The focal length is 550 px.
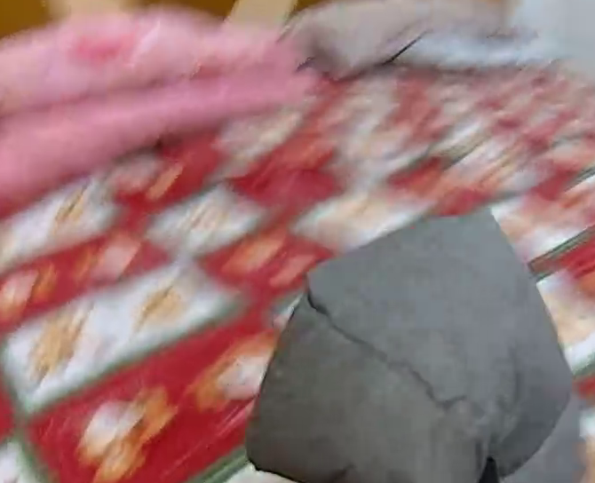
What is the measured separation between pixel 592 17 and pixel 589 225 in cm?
190.8

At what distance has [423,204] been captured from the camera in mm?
547

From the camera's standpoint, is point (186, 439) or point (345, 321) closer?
point (345, 321)

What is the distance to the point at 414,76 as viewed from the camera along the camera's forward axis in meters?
1.173

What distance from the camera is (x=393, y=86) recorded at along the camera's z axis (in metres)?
1.082

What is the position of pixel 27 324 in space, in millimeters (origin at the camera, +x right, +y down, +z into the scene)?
(-210, 52, 378)

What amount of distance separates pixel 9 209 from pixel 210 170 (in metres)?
0.245

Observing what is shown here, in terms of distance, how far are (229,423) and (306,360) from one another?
0.212 m

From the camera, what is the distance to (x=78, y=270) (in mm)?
444

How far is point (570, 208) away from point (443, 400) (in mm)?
551

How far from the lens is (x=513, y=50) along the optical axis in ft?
4.172

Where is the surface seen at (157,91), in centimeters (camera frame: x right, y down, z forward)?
(-18.7, -19.4, 67.6)

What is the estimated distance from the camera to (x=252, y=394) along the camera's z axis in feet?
1.014

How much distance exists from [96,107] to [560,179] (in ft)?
1.924

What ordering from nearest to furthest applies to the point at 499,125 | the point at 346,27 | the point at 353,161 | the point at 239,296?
the point at 239,296
the point at 353,161
the point at 499,125
the point at 346,27

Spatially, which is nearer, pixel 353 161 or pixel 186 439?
pixel 186 439

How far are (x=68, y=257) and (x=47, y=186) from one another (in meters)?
0.172

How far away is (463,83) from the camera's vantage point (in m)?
1.183

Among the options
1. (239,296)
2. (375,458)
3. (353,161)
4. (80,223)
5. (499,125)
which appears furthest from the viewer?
(499,125)

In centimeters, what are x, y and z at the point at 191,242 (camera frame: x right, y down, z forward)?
(-9.5, -0.1, 48.2)

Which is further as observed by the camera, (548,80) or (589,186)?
(548,80)

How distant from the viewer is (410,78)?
1.169 m

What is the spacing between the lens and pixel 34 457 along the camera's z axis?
0.266 metres
